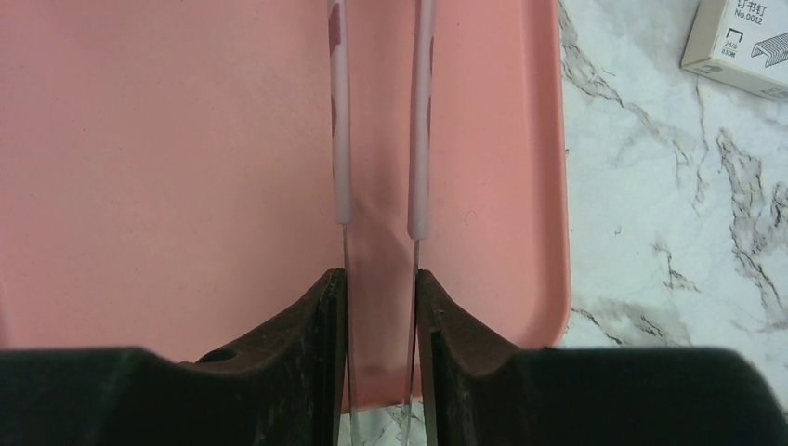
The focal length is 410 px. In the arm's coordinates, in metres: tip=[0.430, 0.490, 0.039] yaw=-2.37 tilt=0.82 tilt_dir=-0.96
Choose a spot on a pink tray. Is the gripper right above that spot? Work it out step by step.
Pink tray: pixel (171, 231)
Where the gripper would land: (378, 270)
Offset right in the picture: about -0.077 m
Offset up in the picture: about 0.017 m
Picture right, in the arm's axes = (cos(yaw), sin(yaw)) = (cos(-2.37), sin(-2.37)) = (-0.717, -0.697)
Picture up, in the arm's axes = (-sin(yaw), cos(yaw)) = (0.697, -0.717)
Move = offset right * picture right + offset up * picture up = -0.077 * (-0.717, -0.697) + 0.017 * (0.697, -0.717) = (0.067, 0.041) m
Goal = tip + move = (0.430, 0.490) + (0.067, 0.041) = (0.497, 0.531) m
Length of the move = sqrt(0.067^2 + 0.041^2) = 0.079 m
Lined up (within 0.02 m)? 0.079 >= 0.02, so no
